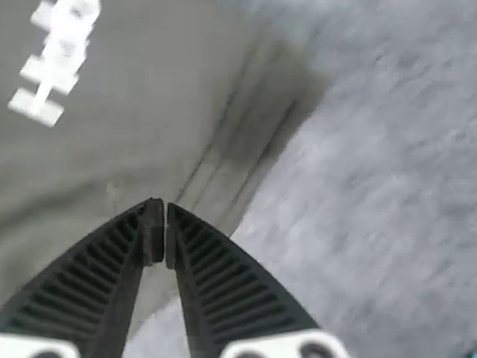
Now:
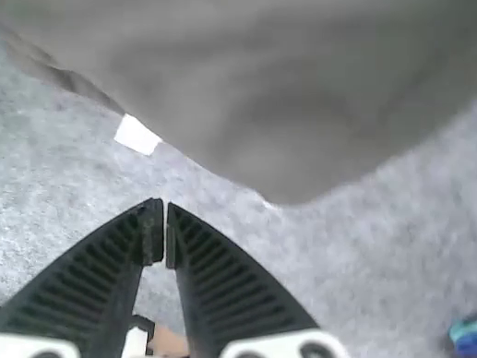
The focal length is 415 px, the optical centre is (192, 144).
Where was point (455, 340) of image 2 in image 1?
out of view
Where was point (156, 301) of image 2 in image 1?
out of view
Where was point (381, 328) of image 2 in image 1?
out of view
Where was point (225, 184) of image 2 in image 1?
hidden
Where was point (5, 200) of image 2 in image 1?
out of view
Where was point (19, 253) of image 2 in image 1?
out of view
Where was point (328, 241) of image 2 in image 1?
hidden
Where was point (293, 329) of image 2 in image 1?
on the gripper
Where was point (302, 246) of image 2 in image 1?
[180, 349]
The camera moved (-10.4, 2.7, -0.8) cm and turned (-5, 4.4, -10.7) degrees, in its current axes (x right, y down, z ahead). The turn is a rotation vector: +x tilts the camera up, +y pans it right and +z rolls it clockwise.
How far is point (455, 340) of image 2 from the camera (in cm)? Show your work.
Same point in image 1: out of view, so can't triangulate
Estimated depth ≈ 25.7 cm
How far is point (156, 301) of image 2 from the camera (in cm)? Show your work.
Same point in image 1: out of view, so can't triangulate
Estimated depth ≈ 25.9 cm
